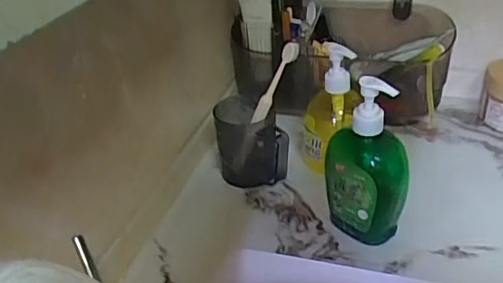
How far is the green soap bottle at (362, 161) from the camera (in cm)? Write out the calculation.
Edge pixels: (369, 75), (368, 245)
Real span ≈ 17.7 cm
Apparent span = √((369 - 368)² + (245 - 75)²) = 170 px
Focal length ≈ 530 px
Depth = focal length × real span / apparent span = 530 × 17.7 / 170 = 55.2 cm
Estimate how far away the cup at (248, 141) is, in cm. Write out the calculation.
Edge pixels: (242, 96), (242, 188)
Real span ≈ 12.0 cm
Apparent span = 188 - 96 = 92 px
Depth = focal length × real span / apparent span = 530 × 12.0 / 92 = 69.1 cm
